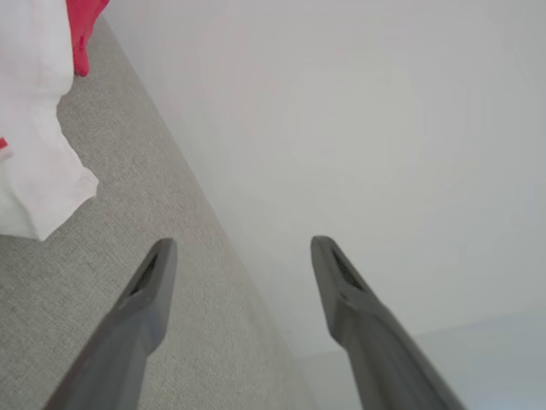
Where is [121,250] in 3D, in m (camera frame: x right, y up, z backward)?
(-0.110, -0.033, -0.240)

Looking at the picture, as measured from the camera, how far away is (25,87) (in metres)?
0.163

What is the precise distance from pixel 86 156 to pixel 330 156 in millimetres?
409

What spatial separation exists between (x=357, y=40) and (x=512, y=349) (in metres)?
0.790

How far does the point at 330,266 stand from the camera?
0.093 m

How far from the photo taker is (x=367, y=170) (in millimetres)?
592

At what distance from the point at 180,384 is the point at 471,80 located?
0.534 meters

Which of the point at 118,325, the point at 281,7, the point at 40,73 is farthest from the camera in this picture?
the point at 281,7

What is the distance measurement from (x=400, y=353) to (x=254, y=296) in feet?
1.373

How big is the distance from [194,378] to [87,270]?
0.131 metres

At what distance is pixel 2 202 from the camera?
0.456 feet

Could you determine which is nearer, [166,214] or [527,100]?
[166,214]

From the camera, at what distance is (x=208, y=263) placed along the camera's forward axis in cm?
36.8

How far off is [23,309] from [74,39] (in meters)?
0.178

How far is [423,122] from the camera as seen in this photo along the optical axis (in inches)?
21.48

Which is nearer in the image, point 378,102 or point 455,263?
point 378,102

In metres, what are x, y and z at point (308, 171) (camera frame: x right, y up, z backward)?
(0.060, 0.057, -0.592)

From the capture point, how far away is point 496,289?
727 millimetres

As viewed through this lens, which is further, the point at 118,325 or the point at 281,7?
the point at 281,7

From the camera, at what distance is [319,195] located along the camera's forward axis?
61.8 centimetres

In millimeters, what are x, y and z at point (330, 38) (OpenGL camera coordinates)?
(80, 231, -477)

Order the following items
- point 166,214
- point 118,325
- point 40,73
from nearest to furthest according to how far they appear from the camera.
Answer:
point 118,325, point 40,73, point 166,214

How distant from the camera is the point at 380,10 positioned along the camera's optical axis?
0.456 meters
